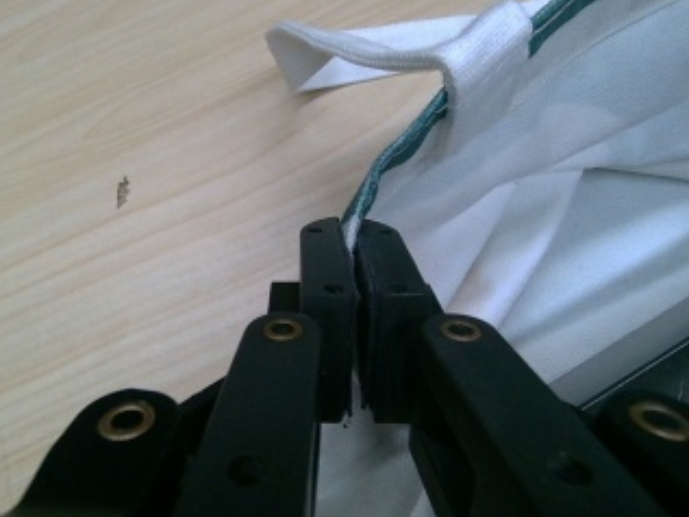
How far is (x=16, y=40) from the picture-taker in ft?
0.811

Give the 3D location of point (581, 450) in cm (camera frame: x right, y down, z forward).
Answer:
(2.6, 2.1, 5.4)

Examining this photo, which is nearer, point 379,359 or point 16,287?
point 379,359

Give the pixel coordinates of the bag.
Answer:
(374, 51)

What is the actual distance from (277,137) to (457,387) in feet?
0.568

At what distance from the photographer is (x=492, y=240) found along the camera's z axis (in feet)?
0.588

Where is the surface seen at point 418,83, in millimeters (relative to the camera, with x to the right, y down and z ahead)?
(34, -81, 220)

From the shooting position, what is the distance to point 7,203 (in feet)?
0.691

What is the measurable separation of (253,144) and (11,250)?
11.9 cm

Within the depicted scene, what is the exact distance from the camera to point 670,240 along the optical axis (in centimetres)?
18.6

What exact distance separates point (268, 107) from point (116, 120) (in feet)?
0.248

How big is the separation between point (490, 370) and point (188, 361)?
14.1 centimetres

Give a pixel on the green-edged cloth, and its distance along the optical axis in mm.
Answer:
(353, 222), 114 mm

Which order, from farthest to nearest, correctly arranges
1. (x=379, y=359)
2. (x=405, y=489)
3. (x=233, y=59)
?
(x=233, y=59)
(x=405, y=489)
(x=379, y=359)

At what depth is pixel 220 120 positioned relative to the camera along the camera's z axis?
22.0 centimetres

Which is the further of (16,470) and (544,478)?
(16,470)

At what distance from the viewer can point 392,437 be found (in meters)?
0.166

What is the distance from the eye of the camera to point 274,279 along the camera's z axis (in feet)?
0.624

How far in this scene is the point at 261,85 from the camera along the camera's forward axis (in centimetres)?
22.5
